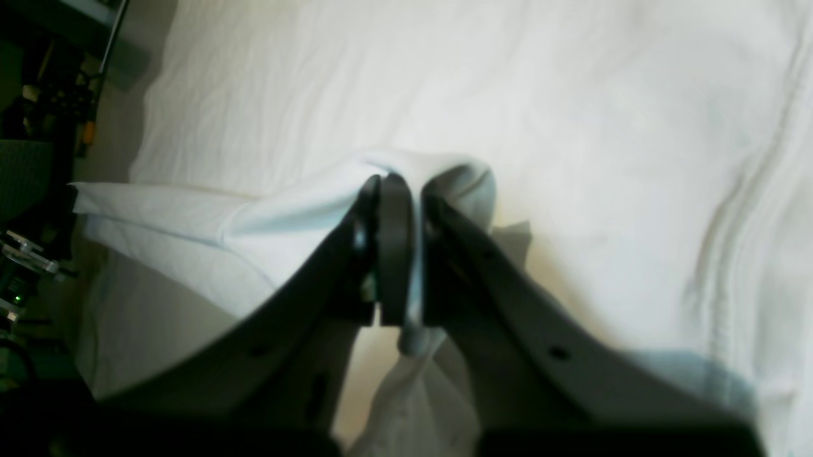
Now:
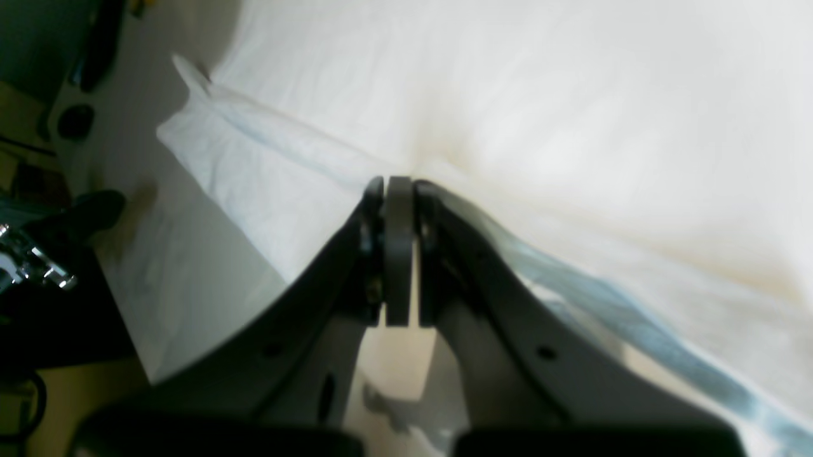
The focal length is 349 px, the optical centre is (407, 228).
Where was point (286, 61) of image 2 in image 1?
[177, 134]
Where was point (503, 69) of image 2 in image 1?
[297, 74]
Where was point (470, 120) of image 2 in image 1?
[285, 115]
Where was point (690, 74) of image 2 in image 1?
[387, 28]
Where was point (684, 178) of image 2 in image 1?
[396, 88]
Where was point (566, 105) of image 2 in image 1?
[332, 78]
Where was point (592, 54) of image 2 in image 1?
[339, 42]
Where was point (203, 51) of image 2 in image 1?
[125, 155]
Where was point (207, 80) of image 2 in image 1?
[129, 174]
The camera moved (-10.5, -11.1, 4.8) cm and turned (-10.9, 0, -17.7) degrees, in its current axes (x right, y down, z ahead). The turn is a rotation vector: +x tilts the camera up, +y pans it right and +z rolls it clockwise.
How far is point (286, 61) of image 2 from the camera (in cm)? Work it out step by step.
In image 1: (177, 134)
Lens distortion: small
Without the rotation = (177, 134) rotated by (10.9, 0, 17.7) degrees = (209, -16)
Shift in x = 209 − 286 = -77 px
Pixels from centre = 209 − 407 = -198 px
Depth = (focal length × move right − pixels from centre × move ahead) / shift = (349 × (-10.5) − (-198) × 4.8) / (-77) = (-3664.5 − (-950.4)) / (-77) = -2714.1 / (-77) = 35.2 cm
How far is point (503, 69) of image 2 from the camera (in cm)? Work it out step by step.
In image 1: (297, 74)
Lens distortion: small
Without the rotation = (297, 74) rotated by (10.9, 0, 17.7) degrees = (353, -44)
Shift in x = 353 − 503 = -150 px
Pixels from centre = 353 − 407 = -54 px
Depth = (focal length × move right − pixels from centre × move ahead) / shift = (349 × (-10.5) − (-54) × 4.8) / (-150) = (-3664.5 − (-259.2)) / (-150) = -3405.3 / (-150) = 22.7 cm
